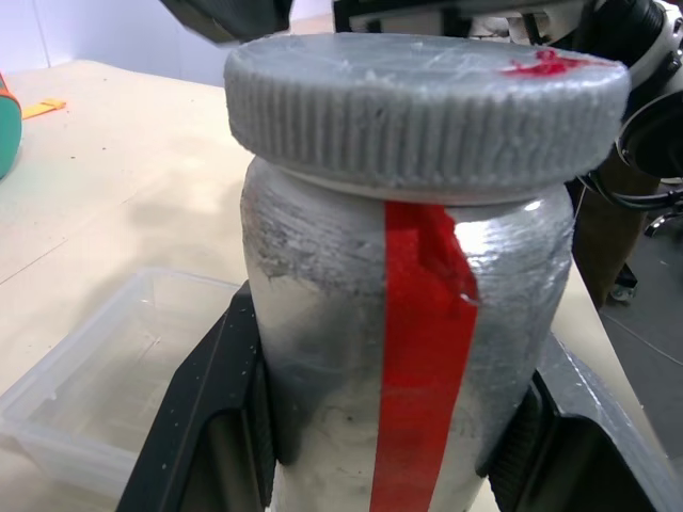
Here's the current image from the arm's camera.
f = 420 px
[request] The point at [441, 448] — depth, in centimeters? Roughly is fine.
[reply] 6 cm
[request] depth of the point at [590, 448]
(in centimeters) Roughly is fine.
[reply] 6 cm
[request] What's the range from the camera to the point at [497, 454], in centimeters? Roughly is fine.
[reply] 7 cm
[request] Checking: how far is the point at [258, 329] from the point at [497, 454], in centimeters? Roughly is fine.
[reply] 4 cm
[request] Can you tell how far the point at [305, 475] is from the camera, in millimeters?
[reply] 70 mm
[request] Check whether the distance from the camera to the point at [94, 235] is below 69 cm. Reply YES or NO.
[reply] YES
